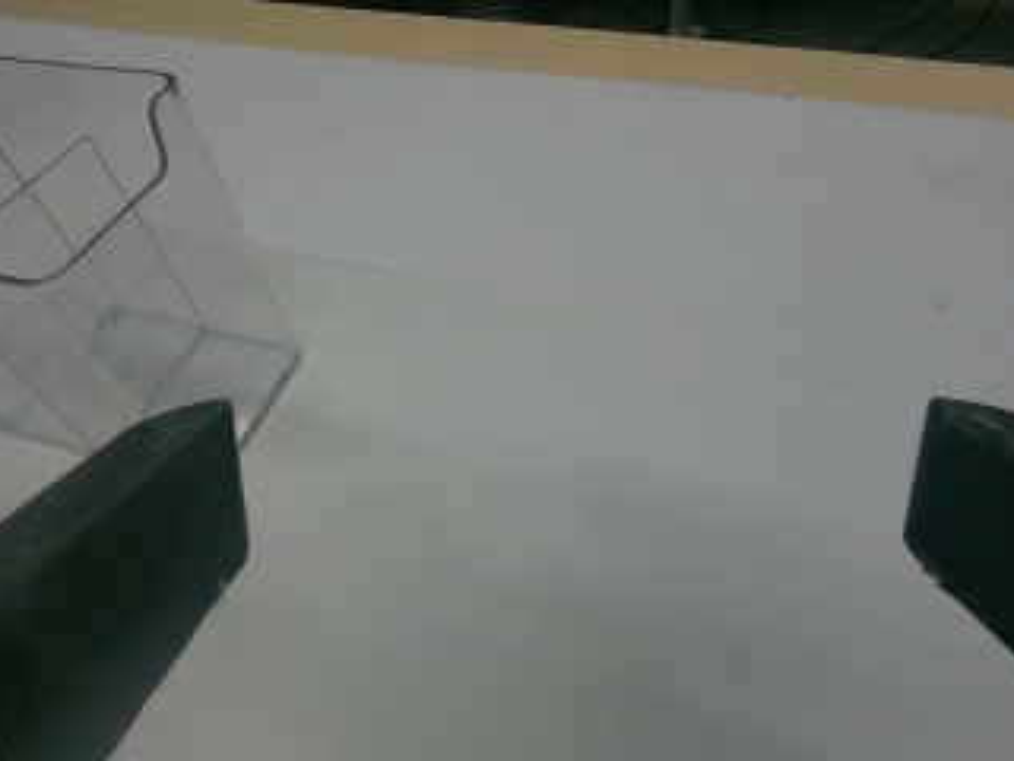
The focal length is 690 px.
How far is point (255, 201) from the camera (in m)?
0.302
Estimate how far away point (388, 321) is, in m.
0.249
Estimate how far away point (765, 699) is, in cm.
16.2
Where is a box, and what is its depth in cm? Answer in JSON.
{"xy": [33, 302], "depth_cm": 14.8}
